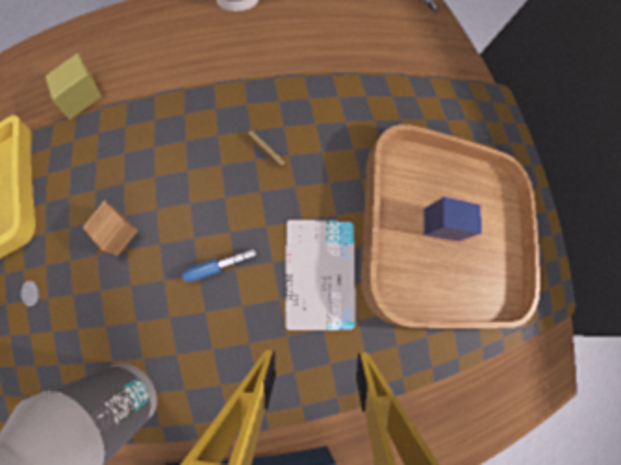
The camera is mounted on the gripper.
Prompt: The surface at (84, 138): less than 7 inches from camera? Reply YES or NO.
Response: NO

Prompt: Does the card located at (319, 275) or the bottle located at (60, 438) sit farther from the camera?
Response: The card

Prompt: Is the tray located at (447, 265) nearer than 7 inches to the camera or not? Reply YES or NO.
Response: NO

